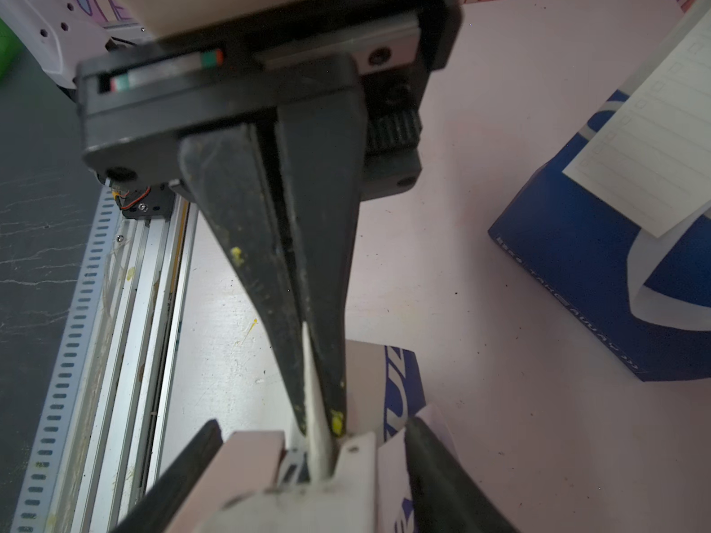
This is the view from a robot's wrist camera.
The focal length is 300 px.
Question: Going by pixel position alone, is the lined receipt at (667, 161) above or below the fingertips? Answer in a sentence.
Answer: In the camera image, the lined receipt at (667, 161) is above the fingertips.

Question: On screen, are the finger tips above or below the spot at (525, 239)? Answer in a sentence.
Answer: The finger tips appear below the spot at (525, 239) in the photo.

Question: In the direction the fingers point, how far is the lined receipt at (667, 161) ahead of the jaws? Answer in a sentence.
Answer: The approach-axis offset between the TCP and the lined receipt at (667, 161) is 138 millimeters.

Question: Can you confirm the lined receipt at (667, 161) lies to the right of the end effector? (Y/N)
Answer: Y

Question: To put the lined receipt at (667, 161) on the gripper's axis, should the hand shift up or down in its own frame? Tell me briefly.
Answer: It's up.

